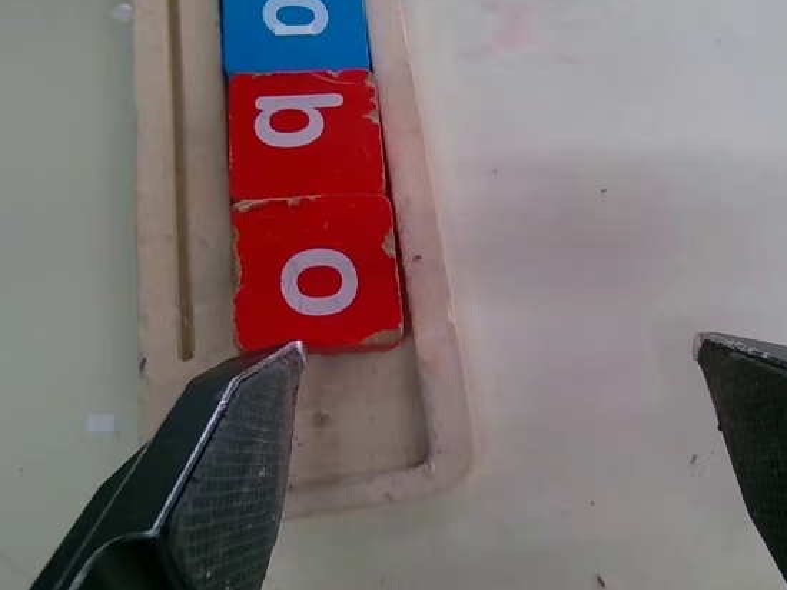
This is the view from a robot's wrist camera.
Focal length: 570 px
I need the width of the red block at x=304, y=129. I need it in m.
0.031 m.
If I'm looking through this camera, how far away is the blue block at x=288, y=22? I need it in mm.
125 mm.
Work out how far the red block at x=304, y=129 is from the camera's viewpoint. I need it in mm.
117 mm.
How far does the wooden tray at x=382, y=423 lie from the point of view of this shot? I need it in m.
0.108 m.
